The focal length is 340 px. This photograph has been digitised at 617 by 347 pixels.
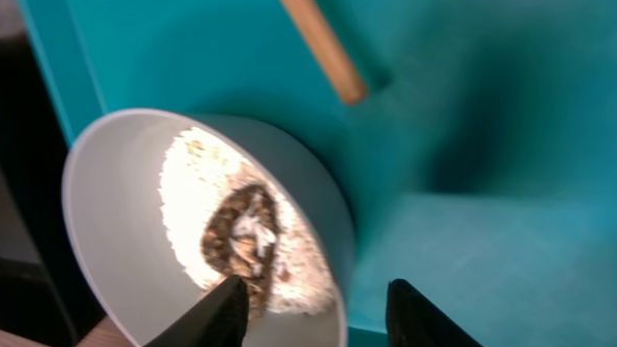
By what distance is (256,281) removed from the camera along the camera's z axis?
14.2 cm

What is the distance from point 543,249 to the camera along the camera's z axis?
109mm

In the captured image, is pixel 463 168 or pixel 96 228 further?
pixel 96 228

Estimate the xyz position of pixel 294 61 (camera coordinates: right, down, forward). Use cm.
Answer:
(-0.5, -4.2, 12.5)

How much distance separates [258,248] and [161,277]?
6.1 cm

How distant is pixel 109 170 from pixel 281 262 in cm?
8.2

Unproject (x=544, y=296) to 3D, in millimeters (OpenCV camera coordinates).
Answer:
(83, 43, 114)

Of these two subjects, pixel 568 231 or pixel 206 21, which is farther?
pixel 206 21

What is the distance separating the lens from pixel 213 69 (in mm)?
142

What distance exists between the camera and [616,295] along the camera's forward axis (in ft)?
0.34

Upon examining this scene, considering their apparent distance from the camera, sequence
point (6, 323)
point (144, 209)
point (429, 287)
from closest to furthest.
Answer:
point (429, 287), point (144, 209), point (6, 323)

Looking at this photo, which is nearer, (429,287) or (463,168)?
(463,168)

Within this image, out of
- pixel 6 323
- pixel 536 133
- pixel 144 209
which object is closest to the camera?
pixel 536 133

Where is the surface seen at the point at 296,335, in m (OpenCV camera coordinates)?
(-0.005, 0.070, 0.145)

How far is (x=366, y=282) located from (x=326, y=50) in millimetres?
100

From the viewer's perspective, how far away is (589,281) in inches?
4.19

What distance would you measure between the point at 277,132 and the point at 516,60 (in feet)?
0.27

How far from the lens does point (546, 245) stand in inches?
4.27

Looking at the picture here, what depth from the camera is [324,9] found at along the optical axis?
11.4 cm

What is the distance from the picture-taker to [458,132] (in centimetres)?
10.9

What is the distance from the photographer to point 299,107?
0.13 m

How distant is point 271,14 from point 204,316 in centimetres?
10.3

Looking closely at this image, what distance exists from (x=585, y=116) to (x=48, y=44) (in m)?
0.22
